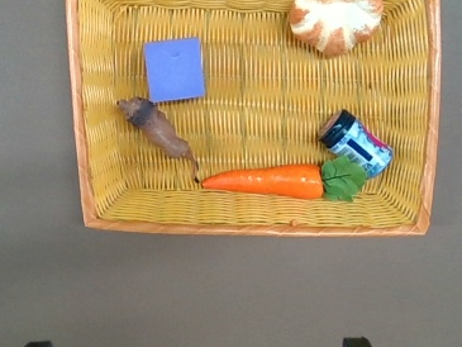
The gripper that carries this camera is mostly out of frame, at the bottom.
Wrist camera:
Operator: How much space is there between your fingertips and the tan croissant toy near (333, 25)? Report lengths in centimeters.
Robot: 43.0 centimeters
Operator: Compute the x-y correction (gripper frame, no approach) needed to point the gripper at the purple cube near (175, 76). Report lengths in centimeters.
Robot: left by 4.7 centimeters / up by 11.4 centimeters
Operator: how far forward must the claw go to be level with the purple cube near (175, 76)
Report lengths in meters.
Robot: 0.375 meters
